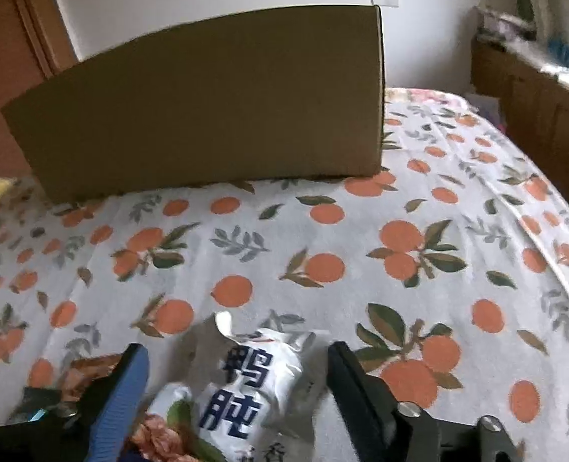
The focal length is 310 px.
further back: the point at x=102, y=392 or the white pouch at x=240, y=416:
The white pouch at x=240, y=416.
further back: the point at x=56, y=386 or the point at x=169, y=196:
The point at x=169, y=196.
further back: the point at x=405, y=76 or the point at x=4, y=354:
The point at x=405, y=76.
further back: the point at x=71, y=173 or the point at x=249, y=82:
The point at x=71, y=173.
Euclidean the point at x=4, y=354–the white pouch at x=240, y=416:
16.5 cm.
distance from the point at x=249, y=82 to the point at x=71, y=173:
17.7 cm.
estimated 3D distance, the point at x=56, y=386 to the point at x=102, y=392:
8.6 cm.
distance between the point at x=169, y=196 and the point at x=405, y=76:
197.5 cm.
